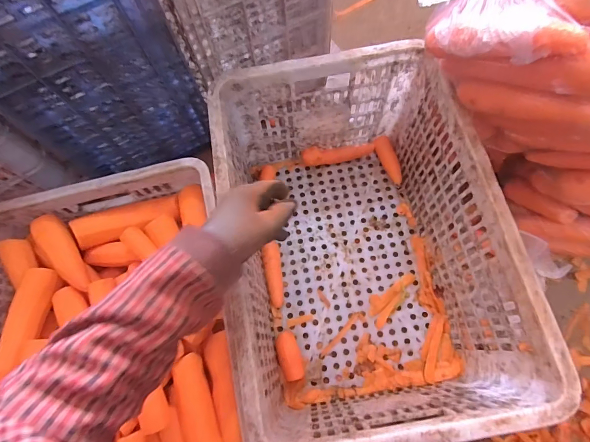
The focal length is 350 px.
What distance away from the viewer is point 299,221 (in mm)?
728

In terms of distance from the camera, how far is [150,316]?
0.290 meters

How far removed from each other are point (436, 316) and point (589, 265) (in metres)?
0.313

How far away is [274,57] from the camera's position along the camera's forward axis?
26.89 inches

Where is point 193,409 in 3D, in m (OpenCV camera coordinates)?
(-0.125, 0.233, 0.436)

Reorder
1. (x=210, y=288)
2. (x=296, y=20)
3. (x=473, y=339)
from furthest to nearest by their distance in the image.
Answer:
1. (x=296, y=20)
2. (x=473, y=339)
3. (x=210, y=288)

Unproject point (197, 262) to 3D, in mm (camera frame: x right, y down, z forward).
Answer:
(-88, 37, 315)

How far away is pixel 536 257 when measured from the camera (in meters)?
0.638

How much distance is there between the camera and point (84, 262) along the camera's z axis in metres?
0.516

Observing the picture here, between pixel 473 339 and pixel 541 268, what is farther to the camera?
pixel 541 268

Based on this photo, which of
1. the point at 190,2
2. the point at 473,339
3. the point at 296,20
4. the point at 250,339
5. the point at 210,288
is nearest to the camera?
the point at 210,288

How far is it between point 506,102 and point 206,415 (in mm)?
536

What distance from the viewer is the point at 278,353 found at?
0.620 metres

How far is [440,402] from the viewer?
466 mm

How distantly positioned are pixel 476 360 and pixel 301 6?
65.4cm

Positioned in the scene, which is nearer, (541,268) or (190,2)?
(190,2)

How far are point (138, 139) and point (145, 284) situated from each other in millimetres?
457

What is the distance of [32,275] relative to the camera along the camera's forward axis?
18.63 inches

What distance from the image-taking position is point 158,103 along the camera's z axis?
623 mm

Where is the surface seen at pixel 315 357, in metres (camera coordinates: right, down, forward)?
(0.037, 0.247, 0.643)

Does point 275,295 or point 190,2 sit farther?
point 275,295

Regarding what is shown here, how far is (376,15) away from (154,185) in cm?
78.2

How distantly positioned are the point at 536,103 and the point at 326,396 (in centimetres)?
53.3
